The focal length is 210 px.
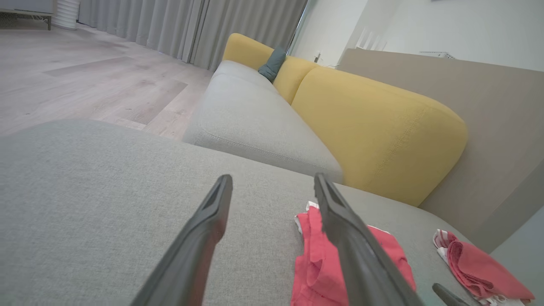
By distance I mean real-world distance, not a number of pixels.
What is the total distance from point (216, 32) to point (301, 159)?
3368 mm

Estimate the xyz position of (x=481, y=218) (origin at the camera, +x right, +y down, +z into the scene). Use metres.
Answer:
(0.676, 0.182, 0.638)

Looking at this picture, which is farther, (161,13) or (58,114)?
(161,13)

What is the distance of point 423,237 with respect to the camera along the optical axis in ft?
1.446

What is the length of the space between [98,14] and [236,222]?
163.16 inches

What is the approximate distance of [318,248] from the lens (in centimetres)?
24.0

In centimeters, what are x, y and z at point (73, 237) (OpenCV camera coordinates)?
(-18.4, 7.0, 18.5)

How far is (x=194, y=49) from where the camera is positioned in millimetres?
3256

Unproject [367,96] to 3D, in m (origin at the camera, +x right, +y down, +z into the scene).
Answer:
(0.392, -0.270, 0.847)

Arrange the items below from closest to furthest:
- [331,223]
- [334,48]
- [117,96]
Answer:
[331,223]
[117,96]
[334,48]

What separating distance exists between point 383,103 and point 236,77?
106.1 cm

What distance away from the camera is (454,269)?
363 millimetres

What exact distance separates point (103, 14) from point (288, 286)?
4.213 meters

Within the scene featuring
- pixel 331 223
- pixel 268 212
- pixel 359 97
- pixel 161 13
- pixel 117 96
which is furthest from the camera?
pixel 161 13

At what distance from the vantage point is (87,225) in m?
0.199

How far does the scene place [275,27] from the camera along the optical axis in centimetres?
331.6

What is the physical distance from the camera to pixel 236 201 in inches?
12.16

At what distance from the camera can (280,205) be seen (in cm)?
34.2

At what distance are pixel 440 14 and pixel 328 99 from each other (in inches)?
39.23

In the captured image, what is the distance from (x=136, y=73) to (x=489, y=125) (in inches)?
94.42

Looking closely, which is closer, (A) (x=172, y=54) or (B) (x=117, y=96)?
(B) (x=117, y=96)

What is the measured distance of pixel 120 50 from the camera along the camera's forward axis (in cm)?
234.6

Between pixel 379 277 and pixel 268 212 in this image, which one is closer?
pixel 379 277
